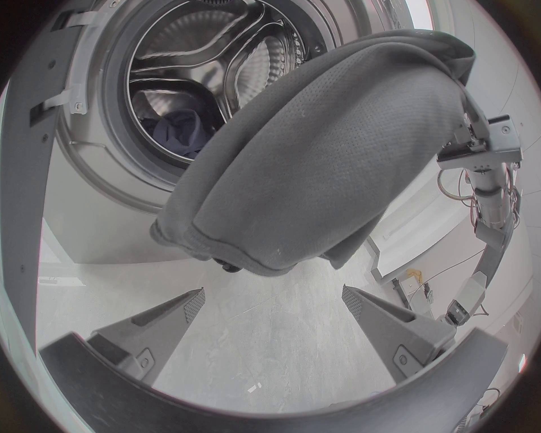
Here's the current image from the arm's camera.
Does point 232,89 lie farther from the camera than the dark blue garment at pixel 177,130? Yes.
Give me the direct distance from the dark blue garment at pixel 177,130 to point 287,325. I'd say 656 millimeters.
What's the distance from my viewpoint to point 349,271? About 1049 millimeters.
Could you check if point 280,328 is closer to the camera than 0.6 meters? Yes.
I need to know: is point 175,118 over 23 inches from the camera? No.
